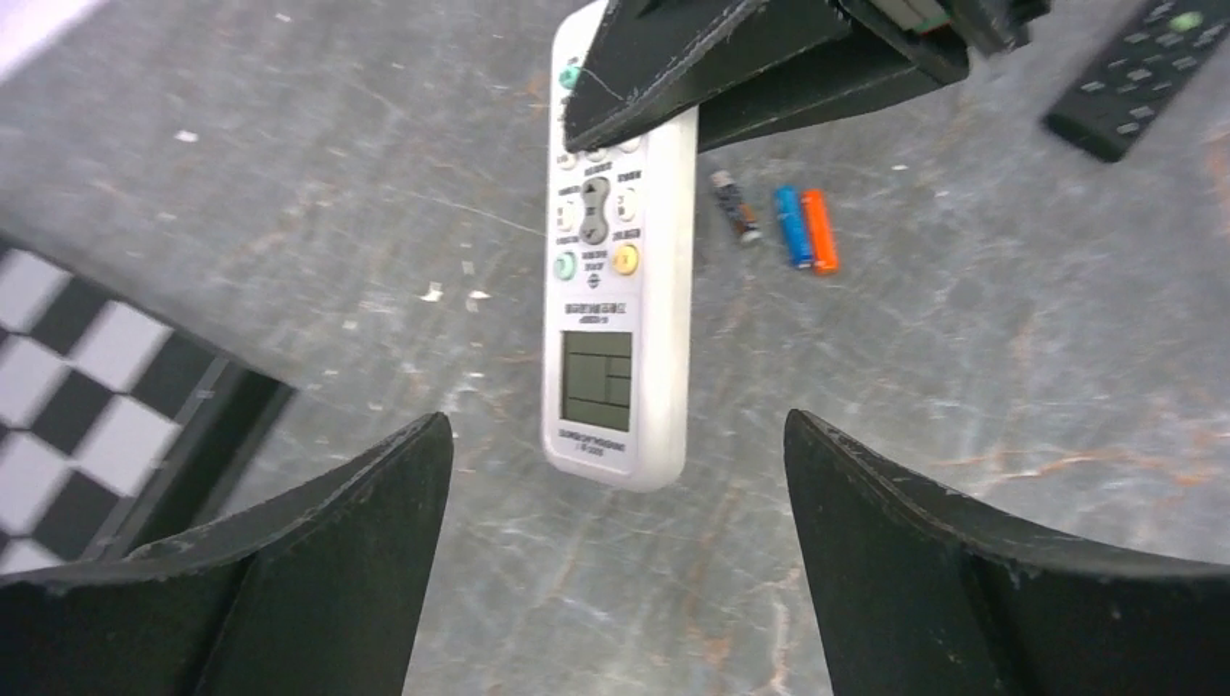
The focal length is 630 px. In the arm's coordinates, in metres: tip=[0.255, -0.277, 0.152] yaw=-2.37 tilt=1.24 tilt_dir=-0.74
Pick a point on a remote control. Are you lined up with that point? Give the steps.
Remote control: pixel (609, 290)
Where the gripper would land if lowered vertically: (623, 436)
Offset right in the picture ~ -0.002 m
Offset up in the picture ~ 0.035 m
Picture right, in the arm's axes = (cos(yaw), sin(yaw)) = (cos(-2.37), sin(-2.37)) = (-0.717, -0.697)
Picture up, in the arm's axes = (-sin(yaw), cos(yaw)) = (0.697, -0.717)
Move = offset right * picture right + offset up * picture up = -0.002 * (-0.717, -0.697) + 0.035 * (0.697, -0.717) = (0.026, -0.024) m
Goal = tip + move = (0.255, -0.277) + (0.026, -0.024) = (0.281, -0.301) m
Length of the move = sqrt(0.026**2 + (-0.024)**2) = 0.035 m
Lined up (within 0.02 m)? 0.035 >= 0.02, so no
